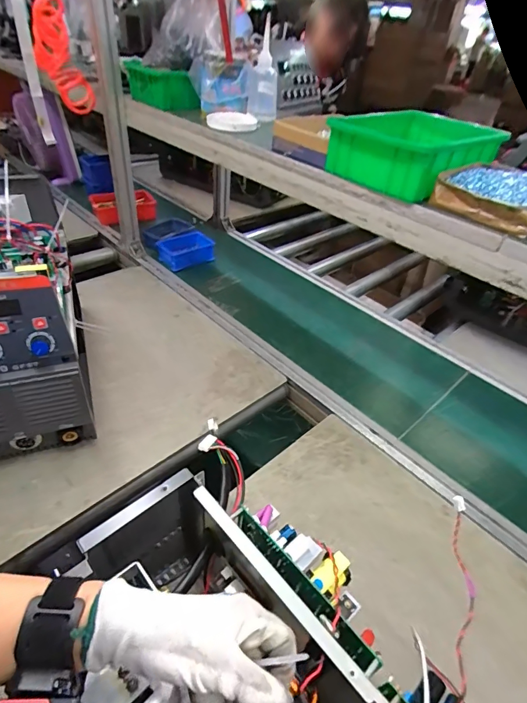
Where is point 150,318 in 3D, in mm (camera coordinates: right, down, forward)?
(-265, -77, 935)

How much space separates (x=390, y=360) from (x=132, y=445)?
58.0 centimetres

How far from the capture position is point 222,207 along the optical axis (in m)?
1.450

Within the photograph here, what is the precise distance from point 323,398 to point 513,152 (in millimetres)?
681

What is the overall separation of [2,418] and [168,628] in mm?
425

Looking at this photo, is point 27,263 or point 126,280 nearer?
point 27,263

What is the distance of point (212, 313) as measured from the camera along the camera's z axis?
990 millimetres

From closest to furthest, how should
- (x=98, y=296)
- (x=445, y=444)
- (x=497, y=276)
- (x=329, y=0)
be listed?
(x=497, y=276) → (x=445, y=444) → (x=98, y=296) → (x=329, y=0)

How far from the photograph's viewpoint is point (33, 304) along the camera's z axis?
1.635ft

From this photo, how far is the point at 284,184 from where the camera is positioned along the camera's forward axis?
2.367 feet

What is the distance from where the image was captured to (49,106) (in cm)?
110.6

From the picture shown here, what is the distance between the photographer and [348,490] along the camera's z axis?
646mm

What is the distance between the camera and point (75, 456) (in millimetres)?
648

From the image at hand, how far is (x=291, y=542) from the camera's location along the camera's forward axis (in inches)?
15.34

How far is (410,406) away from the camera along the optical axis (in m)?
0.819

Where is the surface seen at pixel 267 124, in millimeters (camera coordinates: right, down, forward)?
(8, -478, 839)

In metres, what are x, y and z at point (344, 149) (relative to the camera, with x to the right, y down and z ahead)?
(0.121, -0.304, 0.597)

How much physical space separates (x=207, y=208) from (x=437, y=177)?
1.031 m

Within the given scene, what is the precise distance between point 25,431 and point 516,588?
0.730 m

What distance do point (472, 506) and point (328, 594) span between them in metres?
0.385

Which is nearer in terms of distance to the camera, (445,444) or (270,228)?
(445,444)

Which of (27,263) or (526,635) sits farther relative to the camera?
(27,263)

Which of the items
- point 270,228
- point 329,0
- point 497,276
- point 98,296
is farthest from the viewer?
point 329,0
